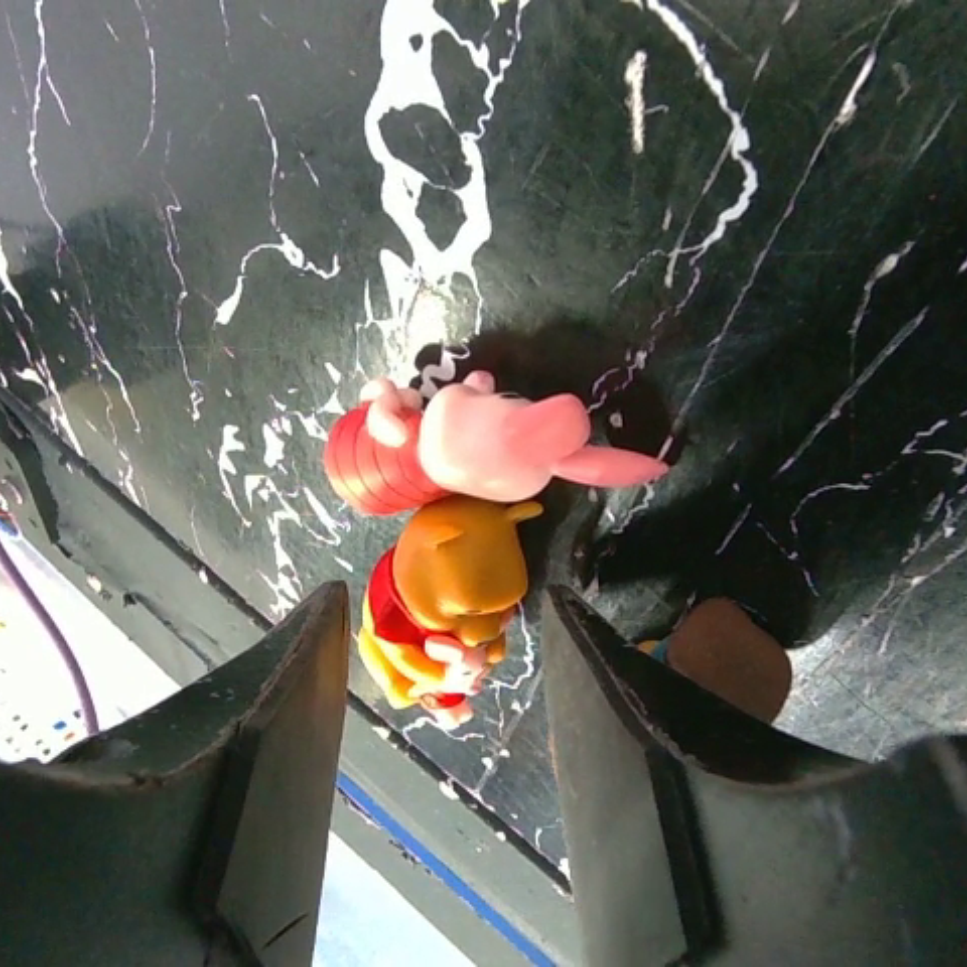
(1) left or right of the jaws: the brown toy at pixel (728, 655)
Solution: right
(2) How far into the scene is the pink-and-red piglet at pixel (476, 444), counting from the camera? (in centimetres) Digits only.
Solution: 12.1
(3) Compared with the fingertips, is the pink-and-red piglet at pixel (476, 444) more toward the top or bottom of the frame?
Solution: top
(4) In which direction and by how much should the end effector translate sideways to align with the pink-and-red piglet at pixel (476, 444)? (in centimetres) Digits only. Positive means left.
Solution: -0.5
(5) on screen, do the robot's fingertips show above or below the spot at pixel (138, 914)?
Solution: above
